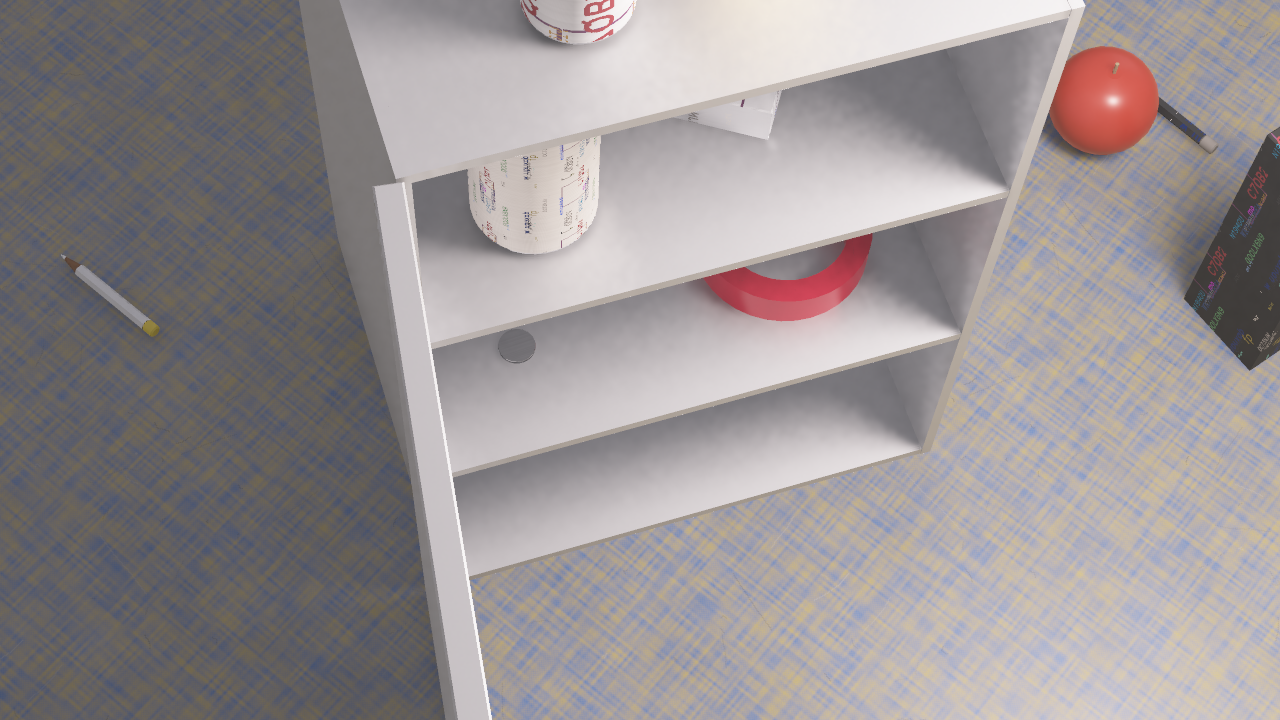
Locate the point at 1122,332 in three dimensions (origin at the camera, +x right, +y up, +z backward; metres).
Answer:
(0.321, 0.018, -1.543)

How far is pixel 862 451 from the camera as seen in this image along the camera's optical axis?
1.490m

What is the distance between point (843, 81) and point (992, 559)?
378 millimetres

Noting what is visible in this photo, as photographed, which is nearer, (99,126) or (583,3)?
(583,3)

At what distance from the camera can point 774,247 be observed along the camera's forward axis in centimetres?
118.6

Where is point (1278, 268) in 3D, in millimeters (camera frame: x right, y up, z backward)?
(396, 57, -1439)

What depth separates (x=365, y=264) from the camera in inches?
53.20

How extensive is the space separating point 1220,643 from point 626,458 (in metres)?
0.389

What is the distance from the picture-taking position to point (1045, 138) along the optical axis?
1.611m

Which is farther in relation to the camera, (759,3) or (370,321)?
(370,321)

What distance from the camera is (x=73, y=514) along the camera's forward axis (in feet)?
4.786

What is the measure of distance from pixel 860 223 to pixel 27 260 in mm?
625

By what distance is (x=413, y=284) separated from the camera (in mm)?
986

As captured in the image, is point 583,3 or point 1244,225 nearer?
point 583,3

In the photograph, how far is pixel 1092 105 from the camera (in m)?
1.553

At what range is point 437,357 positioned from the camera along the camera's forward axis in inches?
52.37

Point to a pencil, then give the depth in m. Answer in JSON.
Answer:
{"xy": [113, 297], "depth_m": 1.521}

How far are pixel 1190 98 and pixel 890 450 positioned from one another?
35.9cm
